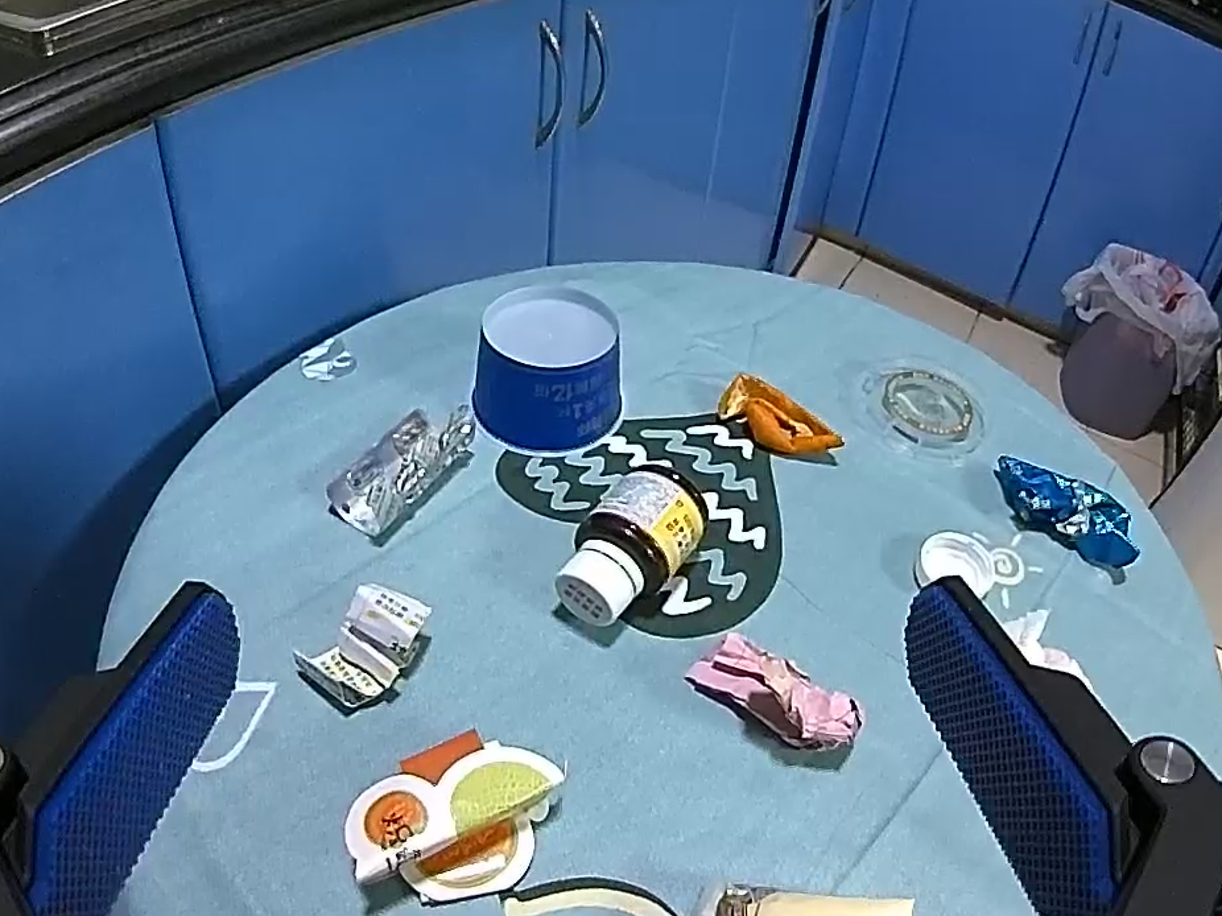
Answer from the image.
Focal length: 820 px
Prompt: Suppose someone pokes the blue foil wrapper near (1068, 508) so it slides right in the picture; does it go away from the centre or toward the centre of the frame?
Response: Away from the centre

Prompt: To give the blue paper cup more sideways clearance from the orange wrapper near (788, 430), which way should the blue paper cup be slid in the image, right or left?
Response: Left

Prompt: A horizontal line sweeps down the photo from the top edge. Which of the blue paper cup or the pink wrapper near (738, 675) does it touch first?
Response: The blue paper cup

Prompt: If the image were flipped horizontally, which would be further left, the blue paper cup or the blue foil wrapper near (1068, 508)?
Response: The blue foil wrapper

